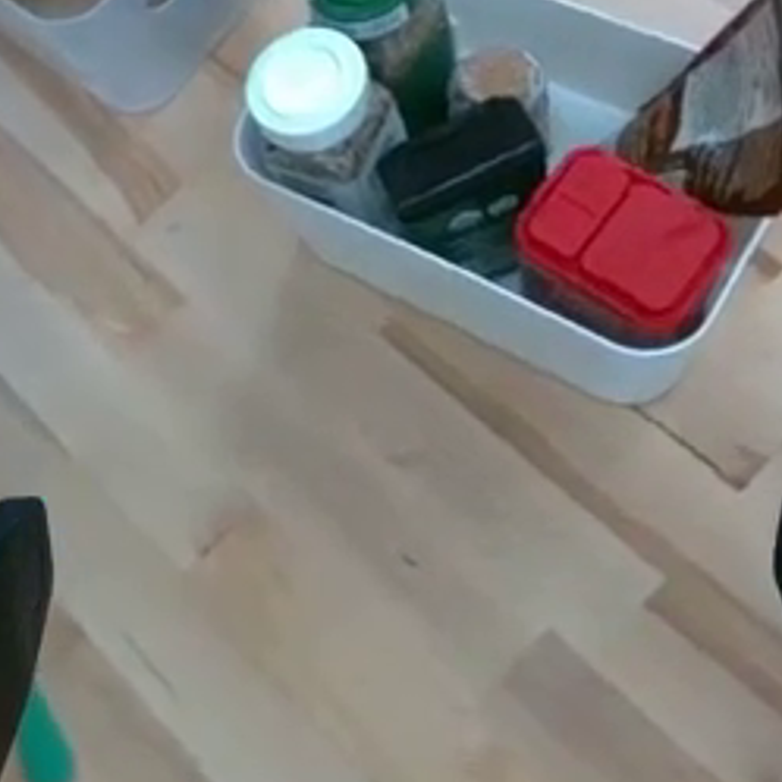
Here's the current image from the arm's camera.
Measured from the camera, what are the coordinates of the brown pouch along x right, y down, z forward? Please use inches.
(5.3, -3.4, 14.5)
